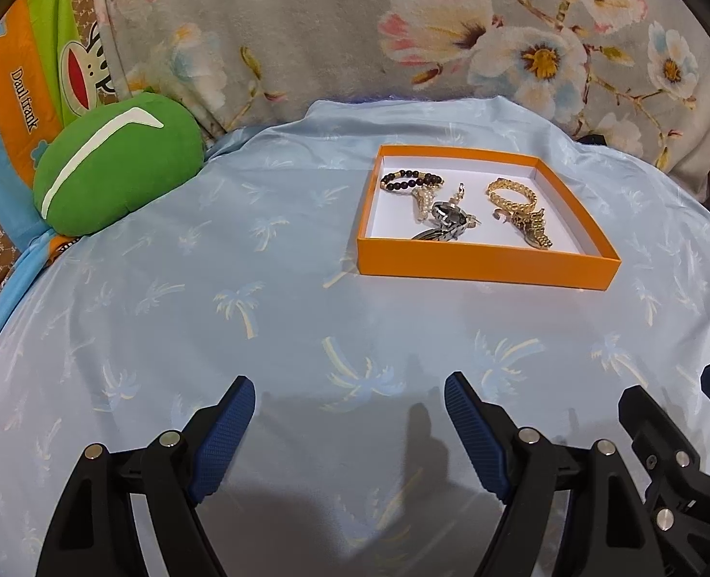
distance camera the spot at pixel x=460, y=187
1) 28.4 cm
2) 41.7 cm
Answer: 1
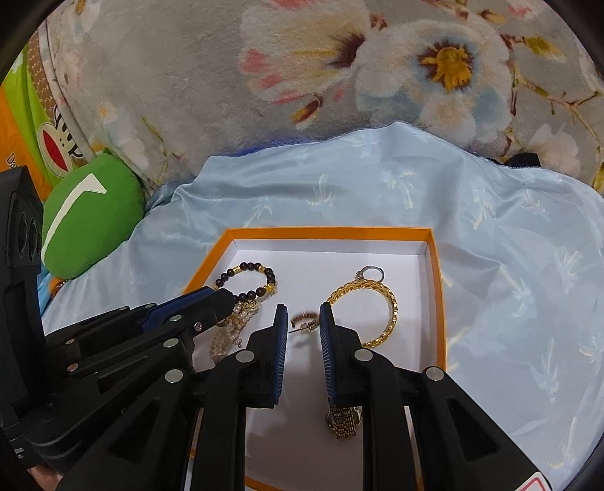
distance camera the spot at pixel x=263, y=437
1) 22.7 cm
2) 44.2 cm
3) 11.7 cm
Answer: 3
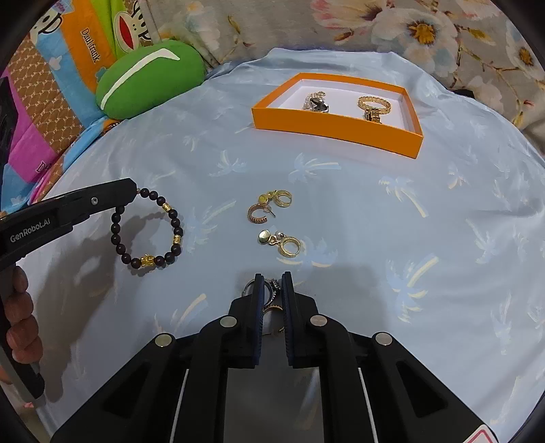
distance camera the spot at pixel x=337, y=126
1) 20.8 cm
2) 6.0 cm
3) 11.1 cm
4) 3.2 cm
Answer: 1
